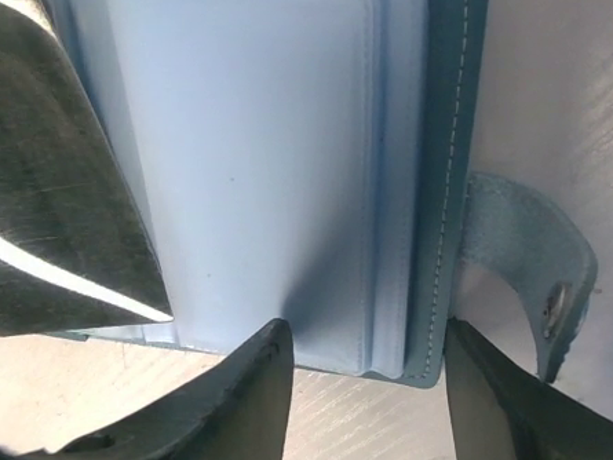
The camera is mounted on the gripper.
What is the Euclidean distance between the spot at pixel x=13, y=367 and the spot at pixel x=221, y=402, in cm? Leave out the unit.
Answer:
13.9
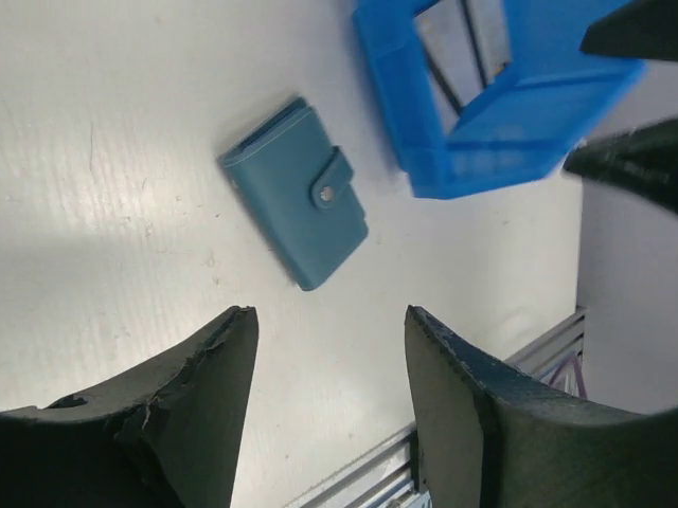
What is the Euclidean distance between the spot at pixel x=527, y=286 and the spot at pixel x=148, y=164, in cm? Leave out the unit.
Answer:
46.3
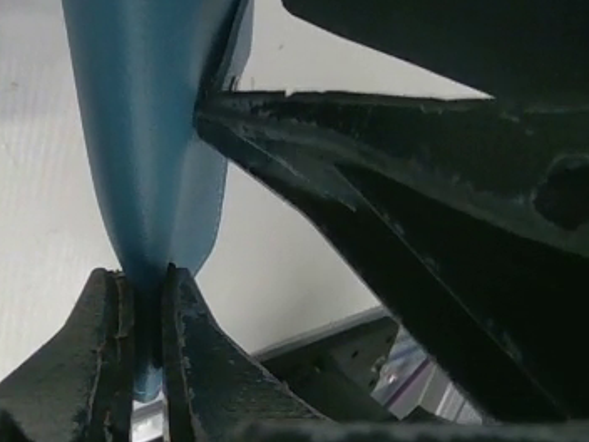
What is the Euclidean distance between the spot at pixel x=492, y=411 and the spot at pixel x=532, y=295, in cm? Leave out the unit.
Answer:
2.5
